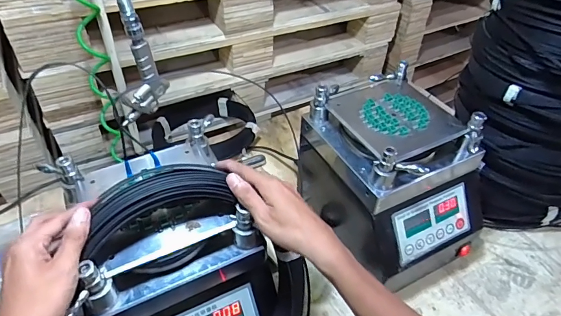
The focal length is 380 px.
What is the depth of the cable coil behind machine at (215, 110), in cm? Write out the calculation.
Opposite edges: (152, 146), (255, 119)
Actual span ≈ 27.4 cm
Span in pixels = √((255 - 152)² + (146 - 119)²) = 106 px
Depth = focal length × actual span / span in pixels = 380 × 27.4 / 106 = 98.2 cm
